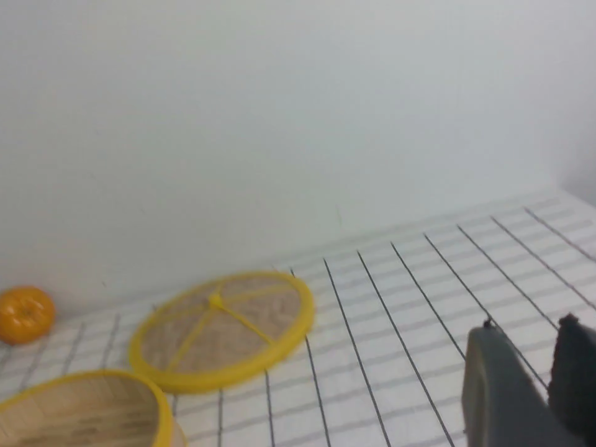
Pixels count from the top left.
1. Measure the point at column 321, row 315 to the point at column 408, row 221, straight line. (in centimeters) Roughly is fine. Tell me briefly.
Close to 22 cm.
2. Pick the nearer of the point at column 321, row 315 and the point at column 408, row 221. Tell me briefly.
The point at column 321, row 315 sits closer.
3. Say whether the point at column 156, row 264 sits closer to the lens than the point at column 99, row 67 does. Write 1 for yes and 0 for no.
0
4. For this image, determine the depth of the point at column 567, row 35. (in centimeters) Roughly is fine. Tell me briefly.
Looks like 71 cm.
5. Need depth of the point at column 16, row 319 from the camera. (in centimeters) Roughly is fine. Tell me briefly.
About 71 cm.
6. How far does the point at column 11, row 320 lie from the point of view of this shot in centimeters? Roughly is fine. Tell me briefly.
About 71 cm from the camera.
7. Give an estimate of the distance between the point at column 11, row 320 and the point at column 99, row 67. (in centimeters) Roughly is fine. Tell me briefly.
About 33 cm, straight-line.
